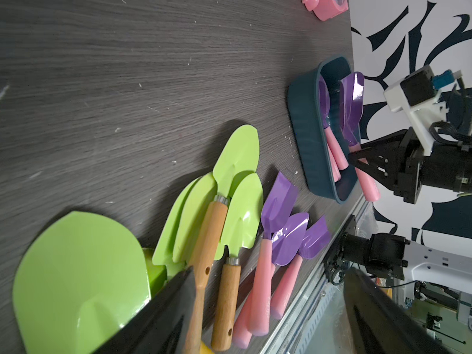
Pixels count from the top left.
Query: Is the gripper going to be short of the brown handle at pixel (222, 333) even after moving 30 mm in the direction it points? Return JSON.
Result: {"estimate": true}
Query: teleop check: sideways distance from claw to the brown handle at pixel (222, 333)? I need it in mm. No need to be exact. Return JSON. Positive means right.
Result: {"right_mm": -46}
Query: Current distance from fingertips to the purple shovel at pixel (316, 239)? I need it in mm. No need to be exact. Return JSON.
Result: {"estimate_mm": 338}
Query: Tell me whether the hand should shift up or down, as the wrist camera sees it, to point at the brown handle at pixel (222, 333). Return JSON.
Result: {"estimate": "down"}
